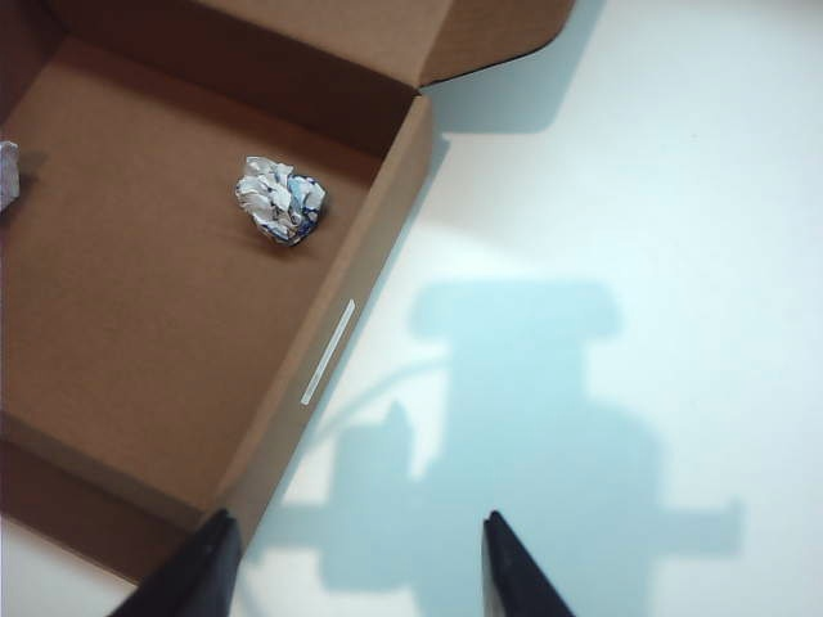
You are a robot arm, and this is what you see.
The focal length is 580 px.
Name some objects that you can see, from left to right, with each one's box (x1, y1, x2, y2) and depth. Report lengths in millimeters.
1. brown cardboard box: [0, 0, 572, 577], 254 mm
2. crumpled paper ball: [235, 157, 325, 246], 239 mm

